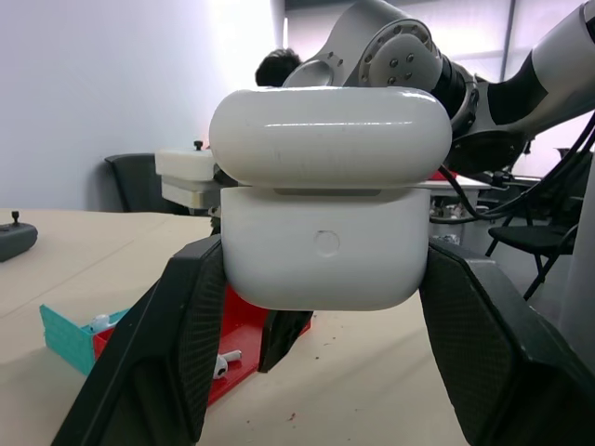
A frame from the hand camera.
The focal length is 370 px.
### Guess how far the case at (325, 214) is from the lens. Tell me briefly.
Measured from the camera, the case at (325, 214) is 8.4 cm away.

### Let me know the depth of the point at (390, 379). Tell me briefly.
Looking through the camera, the point at (390, 379) is about 26.8 cm away.

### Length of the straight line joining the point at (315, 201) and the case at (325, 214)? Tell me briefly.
Measured point to point, the point at (315, 201) and the case at (325, 214) are 0.4 cm apart.

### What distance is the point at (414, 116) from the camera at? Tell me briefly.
The point at (414, 116) sits 7.5 cm from the camera.

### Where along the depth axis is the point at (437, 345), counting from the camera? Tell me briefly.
The point at (437, 345) lies at roughly 8.2 cm from the camera.

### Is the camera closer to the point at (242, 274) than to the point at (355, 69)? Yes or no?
Yes.

